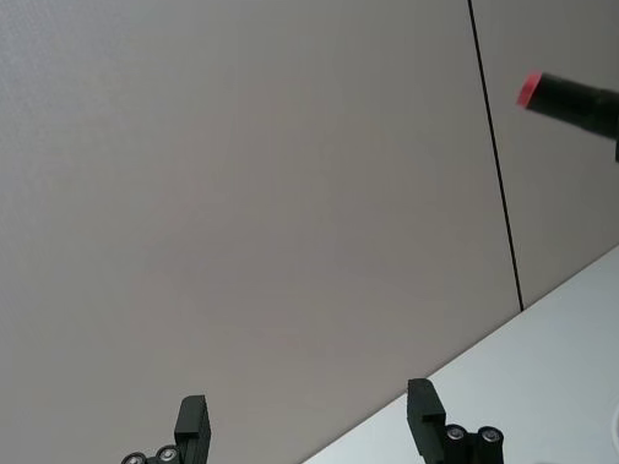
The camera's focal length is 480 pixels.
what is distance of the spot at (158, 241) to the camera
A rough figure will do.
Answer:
~0.32 metres
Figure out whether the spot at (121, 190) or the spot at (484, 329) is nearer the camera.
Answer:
the spot at (121, 190)
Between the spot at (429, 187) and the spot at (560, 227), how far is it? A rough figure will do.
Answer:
~0.20 metres
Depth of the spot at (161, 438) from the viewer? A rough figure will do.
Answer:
~0.33 metres
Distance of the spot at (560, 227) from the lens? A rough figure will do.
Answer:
~0.54 metres
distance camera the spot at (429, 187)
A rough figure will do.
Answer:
~0.43 metres
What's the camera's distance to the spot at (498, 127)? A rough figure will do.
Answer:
~0.47 metres
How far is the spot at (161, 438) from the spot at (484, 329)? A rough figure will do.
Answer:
~0.33 metres
